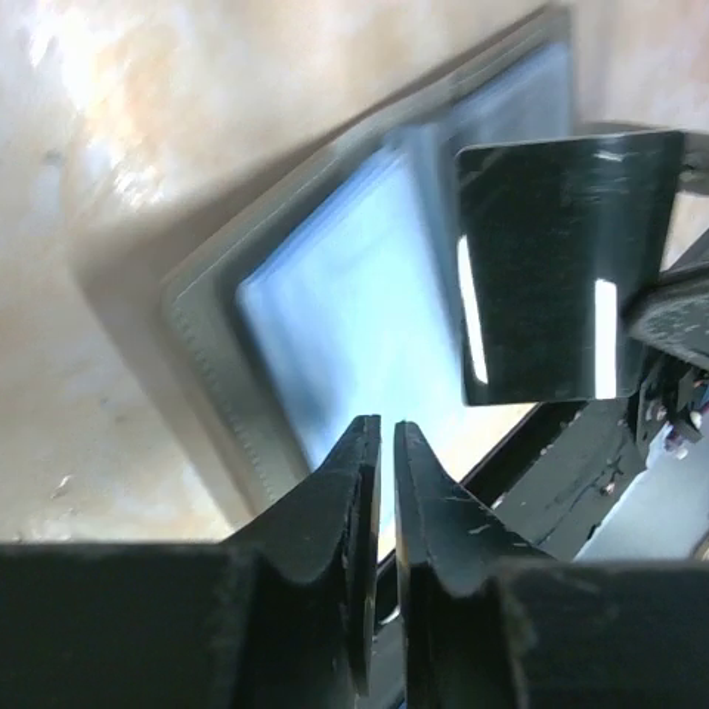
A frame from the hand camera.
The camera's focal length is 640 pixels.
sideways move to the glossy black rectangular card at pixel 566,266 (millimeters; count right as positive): 49
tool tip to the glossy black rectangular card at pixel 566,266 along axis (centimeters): 4.7
